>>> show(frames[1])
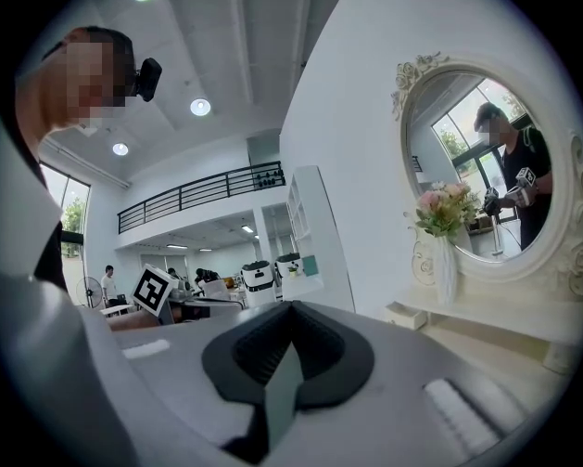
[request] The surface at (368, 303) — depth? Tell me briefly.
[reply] Roughly 0.93 m from the viewpoint.
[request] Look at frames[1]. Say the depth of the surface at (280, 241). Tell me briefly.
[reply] It's about 4.68 m away.
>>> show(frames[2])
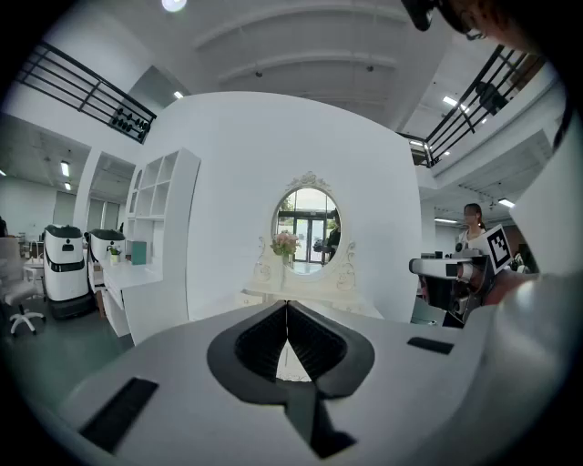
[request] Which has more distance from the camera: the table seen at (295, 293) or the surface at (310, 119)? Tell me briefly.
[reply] It's the surface at (310, 119).
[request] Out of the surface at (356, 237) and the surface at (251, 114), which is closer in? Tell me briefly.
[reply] The surface at (356, 237) is the nearer one.
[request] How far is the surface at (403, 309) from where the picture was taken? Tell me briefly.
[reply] Depth: 0.69 m.
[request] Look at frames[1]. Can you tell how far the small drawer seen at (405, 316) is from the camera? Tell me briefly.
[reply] 0.35 m from the camera.
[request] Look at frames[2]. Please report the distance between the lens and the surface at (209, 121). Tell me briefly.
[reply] About 1.21 m.
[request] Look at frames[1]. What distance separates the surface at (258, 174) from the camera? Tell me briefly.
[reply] 3.67 m from the camera.
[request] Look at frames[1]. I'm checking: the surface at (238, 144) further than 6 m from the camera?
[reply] no
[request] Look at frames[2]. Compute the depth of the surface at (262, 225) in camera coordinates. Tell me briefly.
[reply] Roughly 0.95 m.
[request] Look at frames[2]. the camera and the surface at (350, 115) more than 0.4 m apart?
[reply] yes
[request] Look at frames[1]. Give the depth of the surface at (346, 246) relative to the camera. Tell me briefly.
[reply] Roughly 1.16 m from the viewpoint.
